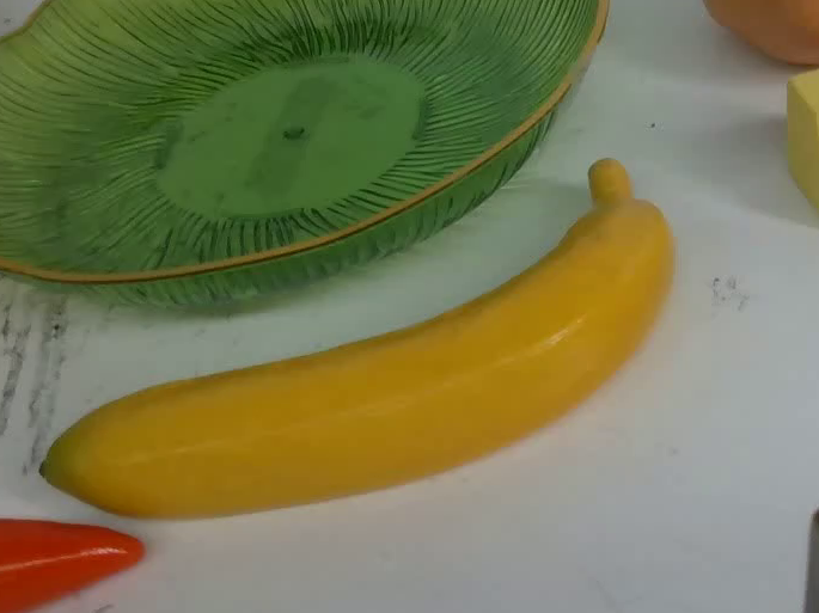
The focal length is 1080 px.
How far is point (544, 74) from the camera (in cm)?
38.2
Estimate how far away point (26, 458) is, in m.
0.318
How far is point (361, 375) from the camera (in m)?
0.269
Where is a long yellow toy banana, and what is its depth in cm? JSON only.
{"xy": [376, 399], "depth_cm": 26.6}
